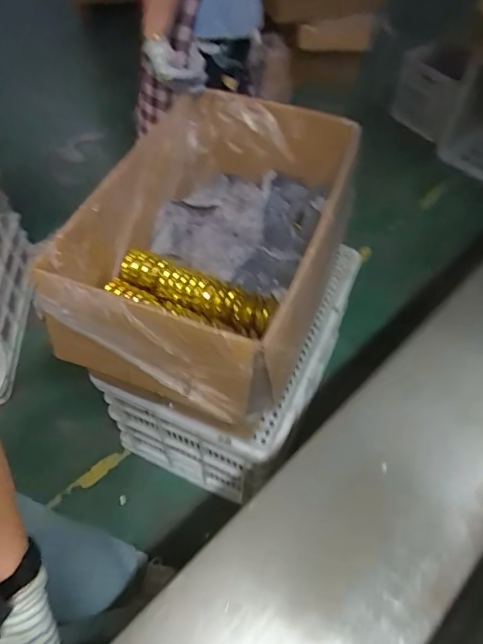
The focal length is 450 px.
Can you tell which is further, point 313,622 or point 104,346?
point 104,346

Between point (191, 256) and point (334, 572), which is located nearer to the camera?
point (334, 572)

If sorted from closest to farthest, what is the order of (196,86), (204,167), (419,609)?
(419,609) → (196,86) → (204,167)

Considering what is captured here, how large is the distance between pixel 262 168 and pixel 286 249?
200 mm

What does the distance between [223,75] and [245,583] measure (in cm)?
112.8

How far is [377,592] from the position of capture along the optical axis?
0.53 m

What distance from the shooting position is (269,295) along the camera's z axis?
3.208ft

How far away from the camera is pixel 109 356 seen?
766 mm

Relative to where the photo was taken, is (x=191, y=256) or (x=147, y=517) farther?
(x=147, y=517)

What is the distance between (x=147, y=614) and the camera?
0.53 metres

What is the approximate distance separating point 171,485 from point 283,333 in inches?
31.55

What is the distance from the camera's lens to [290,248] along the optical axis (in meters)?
1.09

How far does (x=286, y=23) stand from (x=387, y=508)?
2.34m

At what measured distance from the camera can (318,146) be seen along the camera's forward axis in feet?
3.33

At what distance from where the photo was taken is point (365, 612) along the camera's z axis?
521 mm

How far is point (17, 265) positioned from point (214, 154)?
3.015 feet

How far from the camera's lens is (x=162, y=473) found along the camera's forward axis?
1293 millimetres

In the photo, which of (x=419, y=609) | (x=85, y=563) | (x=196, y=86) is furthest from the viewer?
(x=196, y=86)

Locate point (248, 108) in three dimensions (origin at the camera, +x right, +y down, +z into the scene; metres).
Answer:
(0.016, -0.486, 1.018)

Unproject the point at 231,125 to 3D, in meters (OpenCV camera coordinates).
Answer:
(-0.023, -0.458, 1.040)

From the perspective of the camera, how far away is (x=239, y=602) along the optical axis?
540 mm

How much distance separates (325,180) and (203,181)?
1.038 ft

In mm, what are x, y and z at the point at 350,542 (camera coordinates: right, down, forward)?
(139, 282, 571)
